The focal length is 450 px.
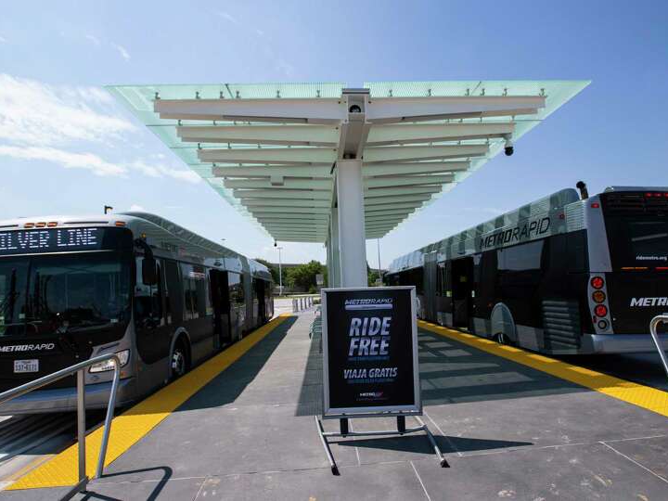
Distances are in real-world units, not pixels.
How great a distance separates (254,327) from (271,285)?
6676mm

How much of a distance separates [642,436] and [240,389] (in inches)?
201

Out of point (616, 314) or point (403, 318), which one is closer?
point (403, 318)

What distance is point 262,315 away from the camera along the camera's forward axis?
67.3 feet

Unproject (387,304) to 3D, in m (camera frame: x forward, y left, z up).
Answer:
(4.64, -0.55, -0.56)

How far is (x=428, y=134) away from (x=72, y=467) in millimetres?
8080

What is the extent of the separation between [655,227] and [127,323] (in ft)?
26.2

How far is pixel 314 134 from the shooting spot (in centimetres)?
922

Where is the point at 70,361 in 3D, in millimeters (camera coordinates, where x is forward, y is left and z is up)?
(5768, 3357, -1411)

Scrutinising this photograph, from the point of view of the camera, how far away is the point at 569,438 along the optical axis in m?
4.16

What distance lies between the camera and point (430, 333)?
43.3 feet

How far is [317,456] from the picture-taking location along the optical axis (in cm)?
403

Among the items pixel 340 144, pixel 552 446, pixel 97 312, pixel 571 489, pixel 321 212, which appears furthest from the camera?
pixel 321 212

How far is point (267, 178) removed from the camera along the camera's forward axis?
40.7 ft

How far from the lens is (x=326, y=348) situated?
4.45m

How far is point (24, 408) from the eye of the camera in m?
5.49

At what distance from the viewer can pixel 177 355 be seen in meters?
8.20

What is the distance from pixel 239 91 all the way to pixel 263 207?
8080mm

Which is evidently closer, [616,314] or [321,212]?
[616,314]

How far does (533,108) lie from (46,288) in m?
8.65

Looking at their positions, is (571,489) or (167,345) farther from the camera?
(167,345)

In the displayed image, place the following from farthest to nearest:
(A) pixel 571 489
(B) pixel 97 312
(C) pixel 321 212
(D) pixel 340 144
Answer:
(C) pixel 321 212, (D) pixel 340 144, (B) pixel 97 312, (A) pixel 571 489

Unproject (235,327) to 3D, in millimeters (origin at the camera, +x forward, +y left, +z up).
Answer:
(13674, 2986, -2319)
